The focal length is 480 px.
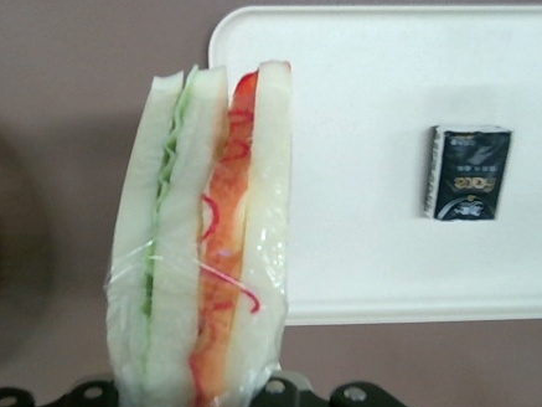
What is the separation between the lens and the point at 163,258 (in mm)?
123

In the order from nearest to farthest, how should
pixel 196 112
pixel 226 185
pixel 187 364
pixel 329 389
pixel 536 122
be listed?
pixel 187 364 < pixel 226 185 < pixel 196 112 < pixel 536 122 < pixel 329 389

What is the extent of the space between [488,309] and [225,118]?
0.388 metres

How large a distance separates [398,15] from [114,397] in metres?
0.340

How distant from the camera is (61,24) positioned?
35.3cm

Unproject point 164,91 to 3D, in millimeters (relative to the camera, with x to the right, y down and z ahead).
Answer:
(-37, -39, 167)

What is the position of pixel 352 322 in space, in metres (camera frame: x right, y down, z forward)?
(0.075, 0.110, 0.449)

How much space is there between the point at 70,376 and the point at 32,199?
0.179 metres

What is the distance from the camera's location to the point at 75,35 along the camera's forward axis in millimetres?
356

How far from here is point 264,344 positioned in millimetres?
116

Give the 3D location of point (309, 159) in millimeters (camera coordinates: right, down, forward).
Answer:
(31, -36, 396)

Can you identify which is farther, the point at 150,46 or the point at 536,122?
the point at 536,122

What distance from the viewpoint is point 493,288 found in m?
0.445

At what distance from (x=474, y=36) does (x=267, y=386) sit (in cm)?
34.3

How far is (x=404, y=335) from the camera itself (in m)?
0.457

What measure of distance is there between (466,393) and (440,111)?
0.937ft

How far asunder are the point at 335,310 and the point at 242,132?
1.075 feet

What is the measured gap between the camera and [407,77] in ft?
1.238

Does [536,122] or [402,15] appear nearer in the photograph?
[402,15]

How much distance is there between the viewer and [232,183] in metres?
0.135

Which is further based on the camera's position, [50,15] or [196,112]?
[50,15]

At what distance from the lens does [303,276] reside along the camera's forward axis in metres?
0.431

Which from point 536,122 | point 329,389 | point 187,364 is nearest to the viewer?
point 187,364
